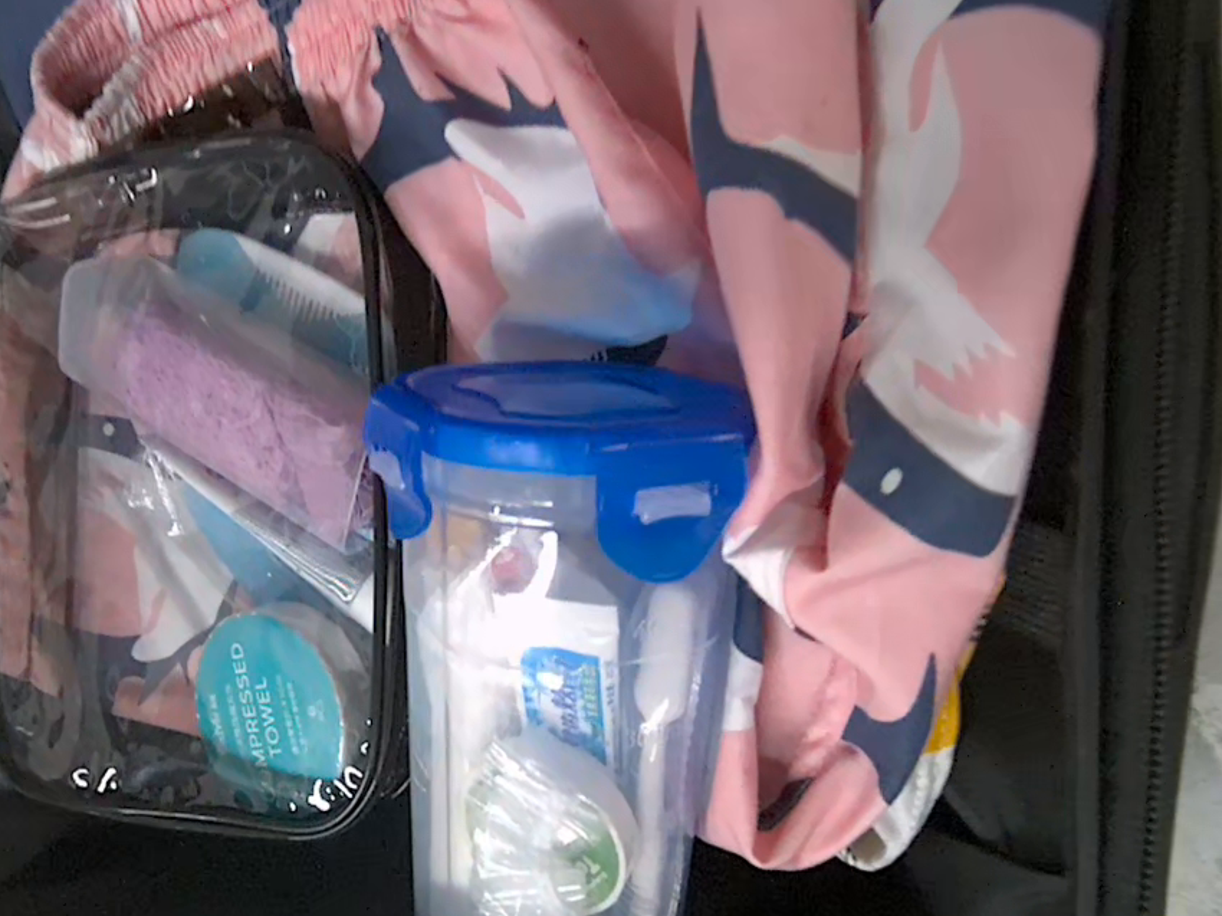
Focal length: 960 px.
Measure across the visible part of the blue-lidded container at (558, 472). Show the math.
Real span ~ 7.4 cm
Edges: (410, 703), (722, 703)
Span in the image = 722 - 410 = 312 px
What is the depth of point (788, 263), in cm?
18.5
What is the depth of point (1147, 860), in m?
0.162
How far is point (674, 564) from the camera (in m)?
0.196
